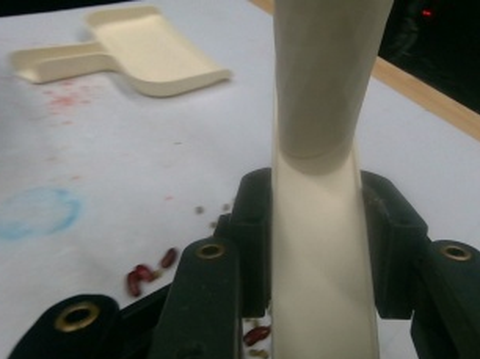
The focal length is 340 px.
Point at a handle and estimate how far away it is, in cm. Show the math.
Location: (46, 65)
Edges: (61, 45), (65, 78)
Size in the image = sqrt((65 - 61)^2 + (78 - 45)^2) = 33 px
Actual size: about 3.3 cm
Distance = focal length * actual size / size in the image = 340 * 3.3 / 33 = 34.0 cm
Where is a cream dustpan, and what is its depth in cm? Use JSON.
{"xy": [138, 49], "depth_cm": 39.0}
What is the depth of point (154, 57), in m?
0.386
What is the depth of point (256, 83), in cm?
38.5
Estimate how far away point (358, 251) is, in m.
0.086
